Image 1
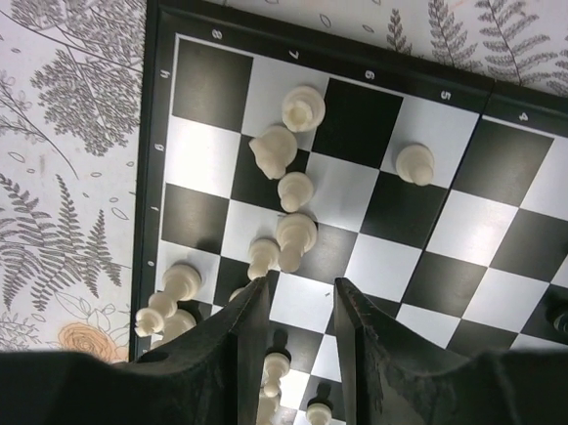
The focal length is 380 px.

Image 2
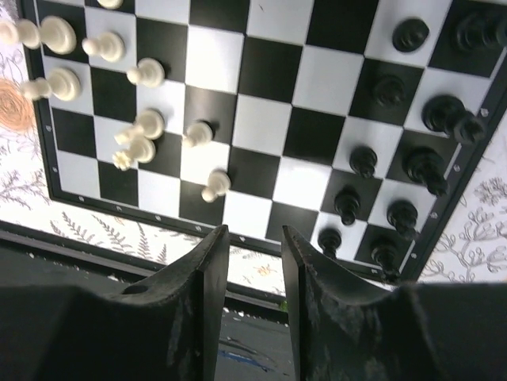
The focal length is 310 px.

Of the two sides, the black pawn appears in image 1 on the right.
